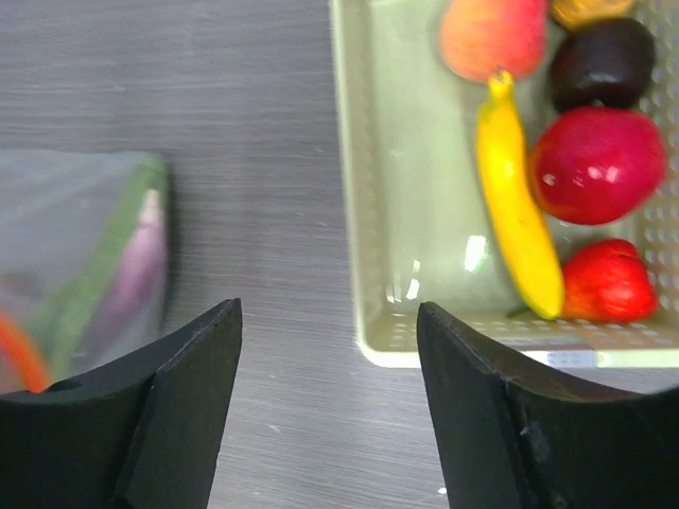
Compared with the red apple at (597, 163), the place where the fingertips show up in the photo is lower.
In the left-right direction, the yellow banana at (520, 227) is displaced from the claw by 13 centimeters right.
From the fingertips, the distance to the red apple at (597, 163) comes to 20 centimeters.
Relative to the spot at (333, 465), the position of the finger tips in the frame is higher.
